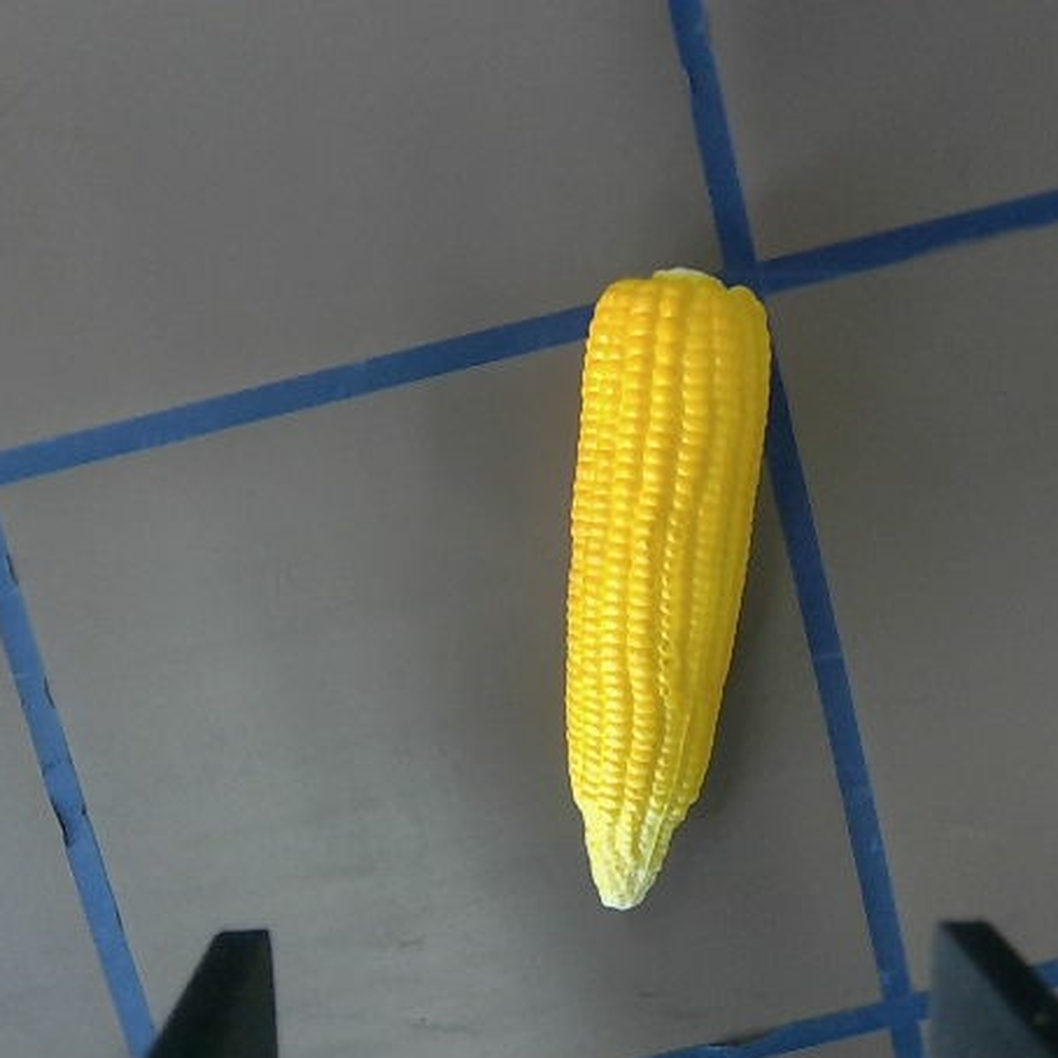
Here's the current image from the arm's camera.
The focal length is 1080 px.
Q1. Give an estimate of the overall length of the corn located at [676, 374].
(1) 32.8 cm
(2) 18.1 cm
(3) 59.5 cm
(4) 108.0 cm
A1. (2) 18.1 cm

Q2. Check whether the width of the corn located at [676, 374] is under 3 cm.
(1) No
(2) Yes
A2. (1) No

